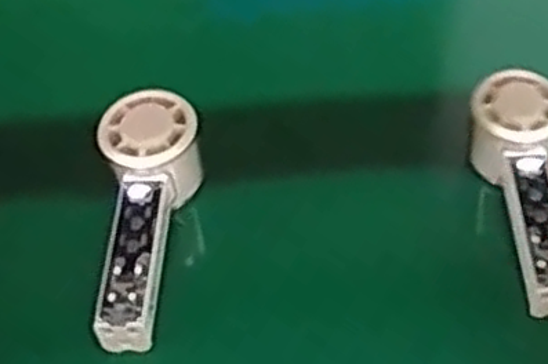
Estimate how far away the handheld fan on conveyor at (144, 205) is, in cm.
53.2
